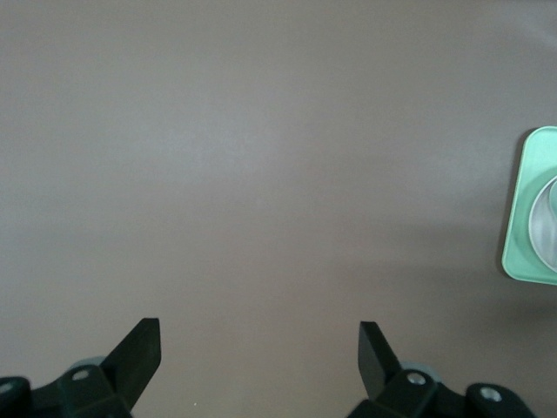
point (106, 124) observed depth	64.1 cm
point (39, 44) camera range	63.9 cm
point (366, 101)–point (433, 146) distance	14.2 cm
